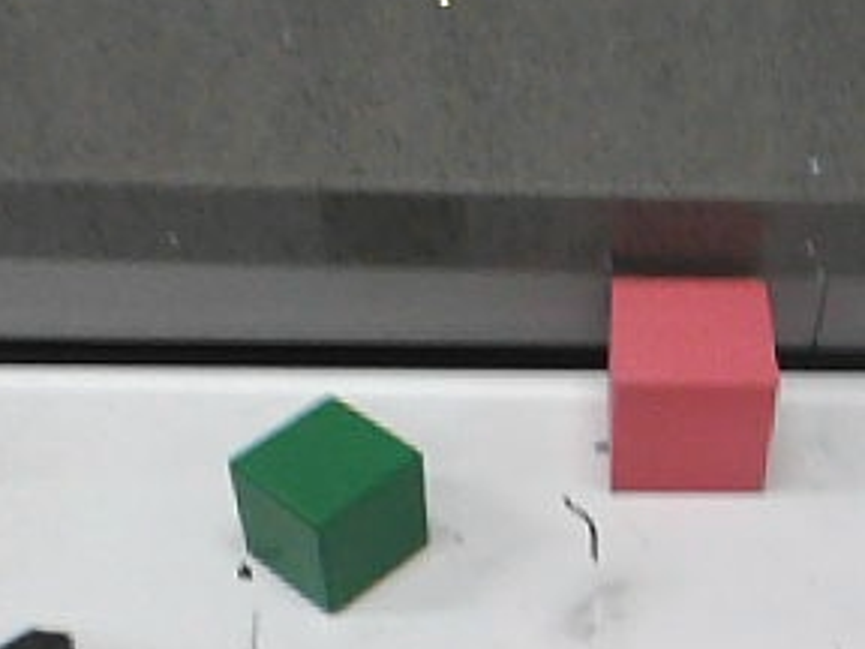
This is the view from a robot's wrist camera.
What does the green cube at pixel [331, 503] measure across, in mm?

It's about 68mm across.

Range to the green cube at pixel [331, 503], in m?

Depth: 0.492m.

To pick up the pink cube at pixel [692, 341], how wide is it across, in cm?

Just about 5.8cm.

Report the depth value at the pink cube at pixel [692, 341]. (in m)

The pink cube at pixel [692, 341] sits about 0.537m away.

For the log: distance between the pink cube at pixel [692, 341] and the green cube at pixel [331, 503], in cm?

Just about 14.3cm.

